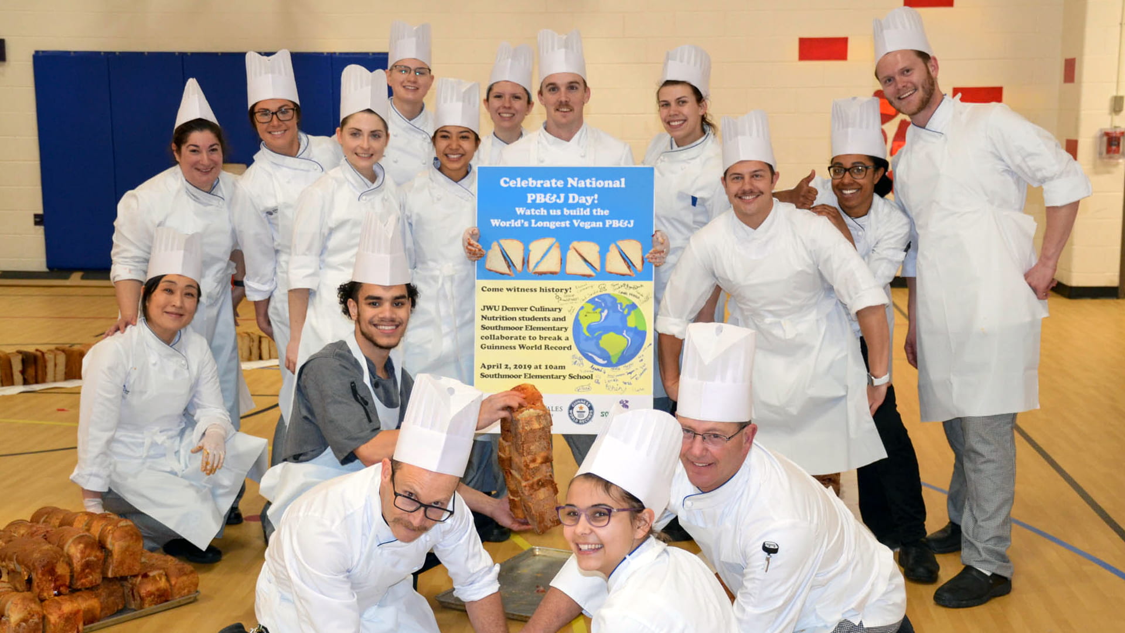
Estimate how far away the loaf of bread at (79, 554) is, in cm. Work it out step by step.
Edge pixels: (64, 526), (95, 586)
Real size ≈ 22.4 cm
Size in the image = √((95 − 64)² + (586 − 526)²) = 68 px
Focal length ≈ 1060 px
Depth = focal length × real size / size in the image = 1060 × 22.4 / 68 = 349.2 cm
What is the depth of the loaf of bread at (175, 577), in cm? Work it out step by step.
Edge pixels: (147, 552), (191, 594)
Real size ≈ 21.6 cm
Size in the image = √((191 − 147)² + (594 − 552)²) = 61 px
Depth = focal length × real size / size in the image = 1060 × 21.6 / 61 = 375.3 cm
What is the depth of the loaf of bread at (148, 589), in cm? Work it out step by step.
Edge pixels: (125, 596), (170, 583)
Real size ≈ 16.0 cm
Size in the image = √((170 − 125)² + (596 − 583)²) = 47 px
Depth = focal length × real size / size in the image = 1060 × 16.0 / 47 = 360.9 cm
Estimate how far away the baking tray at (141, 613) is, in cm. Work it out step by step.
Edge pixels: (83, 627), (199, 594)
Real size ≈ 41.0 cm
Size in the image = √((199 − 83)² + (627 − 594)²) = 121 px
Depth = focal length × real size / size in the image = 1060 × 41.0 / 121 = 359.2 cm
